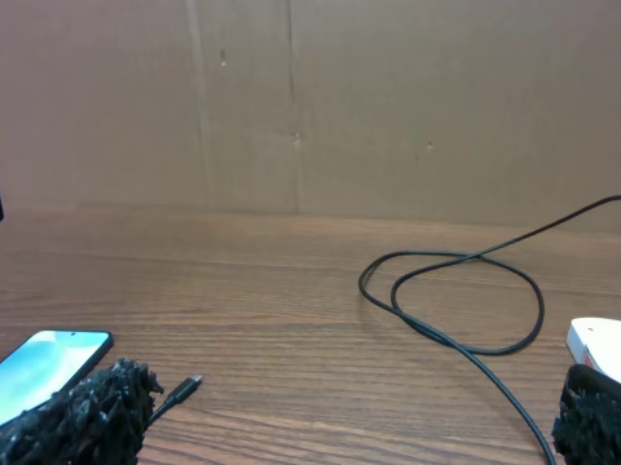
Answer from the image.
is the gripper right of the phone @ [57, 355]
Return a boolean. true
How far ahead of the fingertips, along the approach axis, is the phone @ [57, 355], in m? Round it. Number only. 0.21
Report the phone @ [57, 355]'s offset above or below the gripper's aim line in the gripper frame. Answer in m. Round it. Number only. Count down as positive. 0.17
